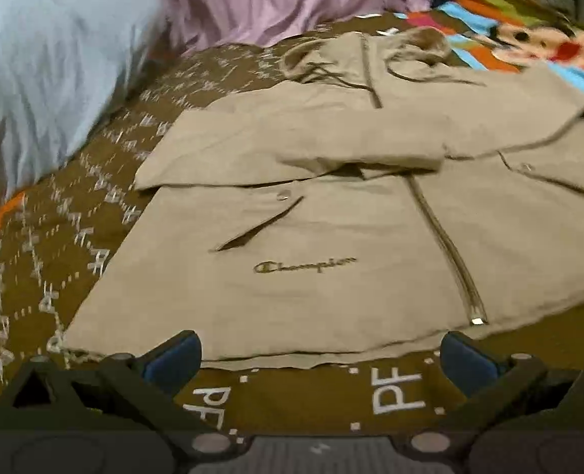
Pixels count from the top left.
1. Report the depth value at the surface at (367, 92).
21 inches
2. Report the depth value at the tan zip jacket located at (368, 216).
12 inches
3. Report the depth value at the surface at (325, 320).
9 inches
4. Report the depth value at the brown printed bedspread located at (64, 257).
14 inches
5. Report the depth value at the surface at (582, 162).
11 inches
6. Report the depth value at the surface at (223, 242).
12 inches
